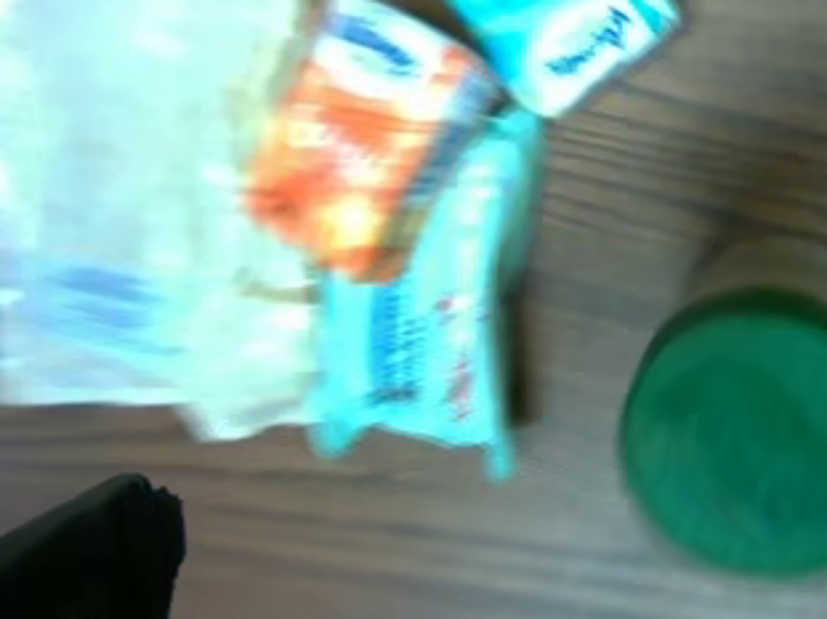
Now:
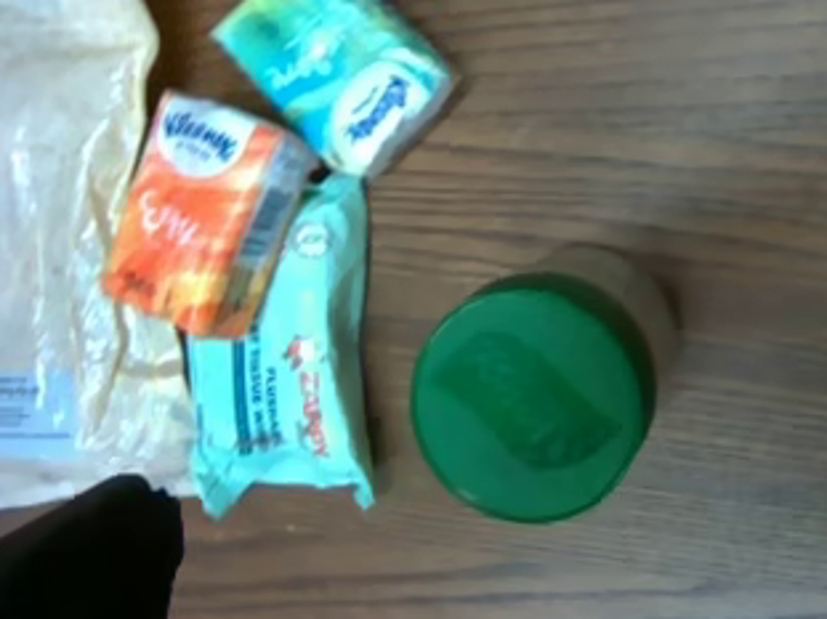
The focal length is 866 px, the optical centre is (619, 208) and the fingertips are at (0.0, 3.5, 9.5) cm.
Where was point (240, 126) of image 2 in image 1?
[422, 41]
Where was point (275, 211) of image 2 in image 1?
[450, 147]
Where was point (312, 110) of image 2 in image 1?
[508, 32]
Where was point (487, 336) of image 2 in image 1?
[732, 364]
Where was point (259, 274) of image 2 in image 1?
[417, 214]
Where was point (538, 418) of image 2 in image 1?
[778, 466]
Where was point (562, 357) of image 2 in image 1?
[821, 404]
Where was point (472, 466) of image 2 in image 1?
[686, 502]
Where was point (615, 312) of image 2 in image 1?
out of view
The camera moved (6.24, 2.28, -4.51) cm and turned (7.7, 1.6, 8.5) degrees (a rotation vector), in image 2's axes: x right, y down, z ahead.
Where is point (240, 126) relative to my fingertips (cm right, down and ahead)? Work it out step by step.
Match in image 1: (422, 41)
Lens distortion: small
Corrected for the turn = (422, 41) rotated by (-7.7, -1.6, -8.5) degrees = (386, 191)
Shift in x = 386 − 240 = 146 px
Pixels from centre = 386 − 619 = -233 px
Depth = (focal length × move right − pixels from centre × move ahead) ÷ shift = (866 × 6.24 − (-233) × (-4.51)) ÷ 146 = (5403.84 − 1050.83) ÷ 146 = 4353.01 ÷ 146 = 29.8 cm
Right of the camera = (x − centre x) × depth ÷ focal length = (240 − 619) × 29.8 ÷ 866 = -13.0 cm
Down from the camera = (y − centre y) × depth ÷ focal length = (126 − 208) × 29.8 ÷ 866 = -2.8 cm
Offset = (right, down, depth) − fingertips = (-13.0, -2.8, 29.8) − (0.0, 3.5, 9.5) = (-13.0, -6.3, 20.3) cm
Between the fingers? no
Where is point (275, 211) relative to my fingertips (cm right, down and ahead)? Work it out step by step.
Match in image 1: (450, 147)
Lens distortion: small
Corrected for the turn = (450, 147) rotated by (-7.7, -1.6, -8.5) degrees = (426, 291)
Shift in x = 426 − 275 = 151 px
Pixels from centre = 426 − 619 = -193 px
Depth = (focal length × move right − pixels from centre × move ahead) ÷ shift = (866 × 6.24 − (-193) × (-4.51)) ÷ 151 = (5403.84 − 870.43) ÷ 151 = 4533.41 ÷ 151 = 30.0 cm
Right of the camera = (x − centre x) × depth ÷ focal length = (275 − 619) × 30.0 ÷ 866 = -11.9 cm
Down from the camera = (y − centre y) × depth ÷ focal length = (211 − 208) × 30.0 ÷ 866 = 0.1 cm
Offset = (right, down, depth) − fingertips = (-11.9, 0.1, 30.0) − (0.0, 3.5, 9.5) = (-11.9, -3.4, 20.5) cm
Between the fingers? no
